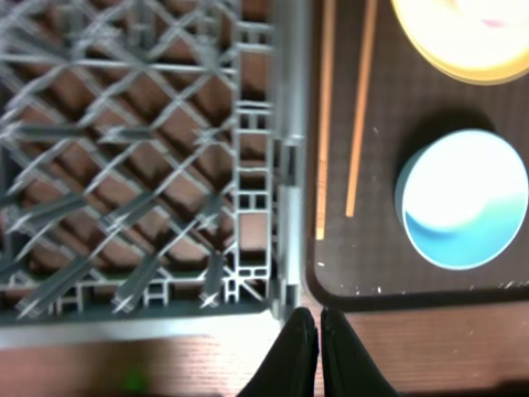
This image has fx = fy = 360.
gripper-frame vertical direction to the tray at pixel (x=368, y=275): down
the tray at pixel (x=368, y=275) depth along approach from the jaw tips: 0.214 meters
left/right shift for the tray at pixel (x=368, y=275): right: 0.055 meters
